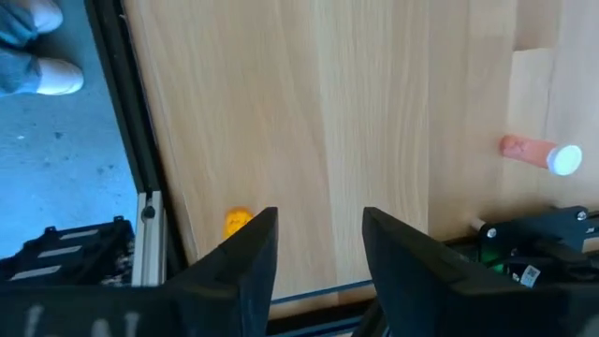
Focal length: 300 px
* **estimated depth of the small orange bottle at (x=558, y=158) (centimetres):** 25
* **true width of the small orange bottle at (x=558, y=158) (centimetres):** 2
